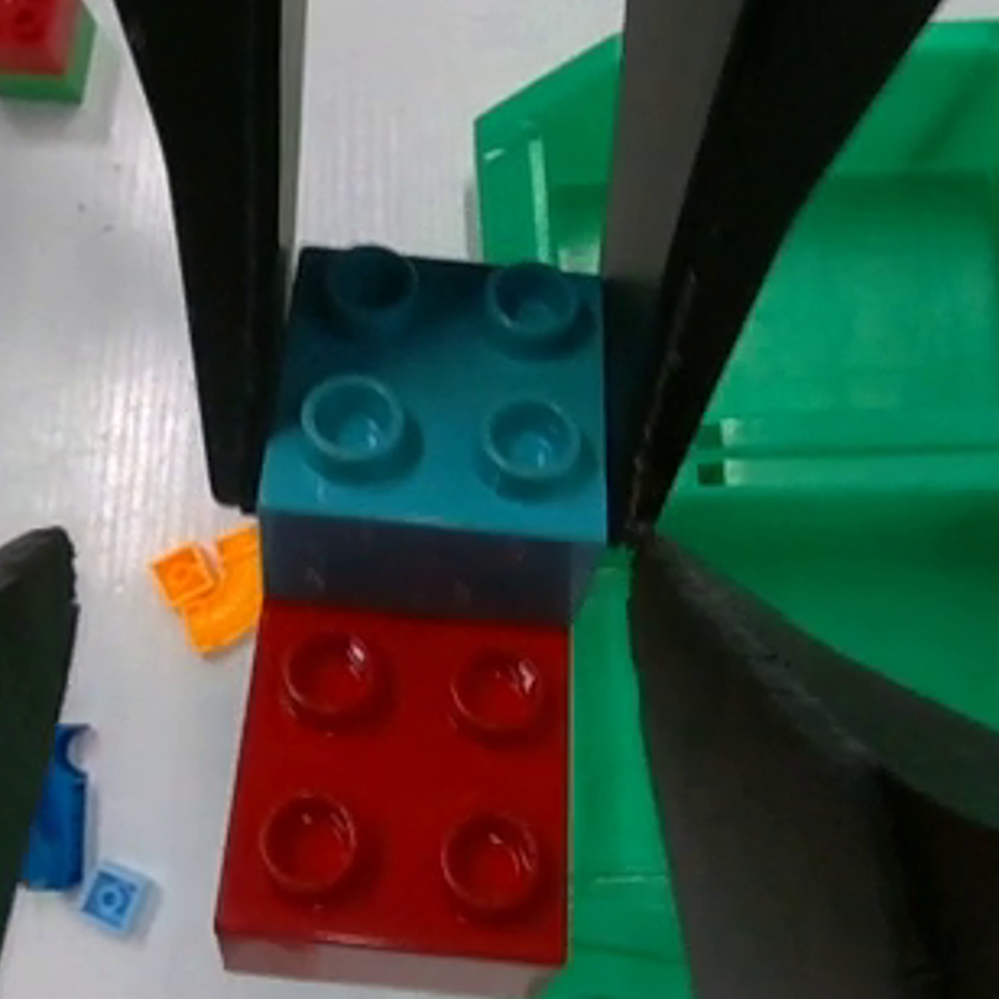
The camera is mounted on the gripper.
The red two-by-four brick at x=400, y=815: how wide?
0.030 m.

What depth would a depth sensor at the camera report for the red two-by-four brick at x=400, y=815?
0.117 m.

